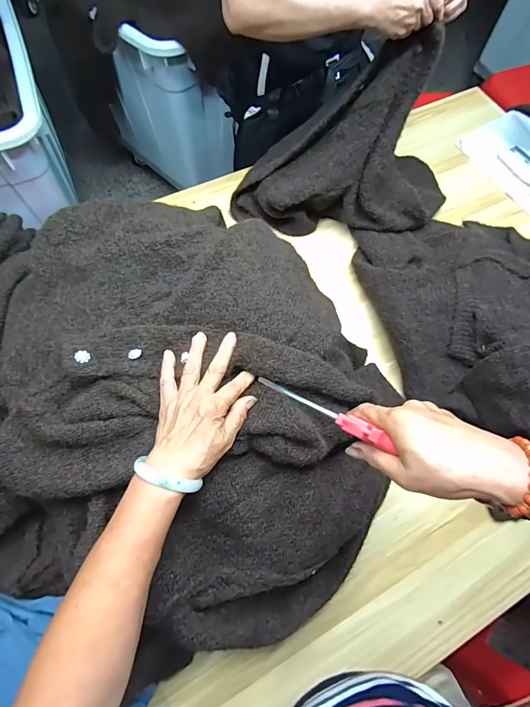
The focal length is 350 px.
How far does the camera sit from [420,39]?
56.0 centimetres

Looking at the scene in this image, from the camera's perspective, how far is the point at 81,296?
45.7 cm

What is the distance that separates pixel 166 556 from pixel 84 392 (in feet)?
0.67

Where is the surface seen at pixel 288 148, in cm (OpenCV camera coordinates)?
(4.9, -42.3, 72.1)

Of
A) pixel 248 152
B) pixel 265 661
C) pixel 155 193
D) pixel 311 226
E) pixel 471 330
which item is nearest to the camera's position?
pixel 265 661

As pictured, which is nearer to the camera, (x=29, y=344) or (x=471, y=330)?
(x=29, y=344)

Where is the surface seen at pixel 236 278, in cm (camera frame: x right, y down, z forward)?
(-3.6, -9.4, 43.7)

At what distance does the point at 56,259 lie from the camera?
1.567ft

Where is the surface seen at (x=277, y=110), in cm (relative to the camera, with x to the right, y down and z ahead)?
(2.7, -52.6, 75.7)

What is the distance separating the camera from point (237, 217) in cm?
78.2

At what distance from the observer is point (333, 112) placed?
2.141 ft

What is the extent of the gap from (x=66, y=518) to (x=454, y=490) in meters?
0.41

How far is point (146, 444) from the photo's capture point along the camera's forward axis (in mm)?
396

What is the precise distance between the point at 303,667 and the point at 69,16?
1718 mm

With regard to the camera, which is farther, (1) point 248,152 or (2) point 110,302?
(1) point 248,152

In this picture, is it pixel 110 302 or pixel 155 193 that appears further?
pixel 155 193

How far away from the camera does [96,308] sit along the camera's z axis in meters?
0.44

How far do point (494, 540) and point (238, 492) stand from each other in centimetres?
44.8

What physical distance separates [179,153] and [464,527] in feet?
4.65

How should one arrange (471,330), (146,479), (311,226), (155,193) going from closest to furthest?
1. (146,479)
2. (471,330)
3. (311,226)
4. (155,193)

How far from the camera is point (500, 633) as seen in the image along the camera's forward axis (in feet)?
3.69

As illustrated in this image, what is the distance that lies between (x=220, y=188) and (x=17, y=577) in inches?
31.93

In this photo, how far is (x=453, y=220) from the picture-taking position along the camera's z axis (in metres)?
0.81
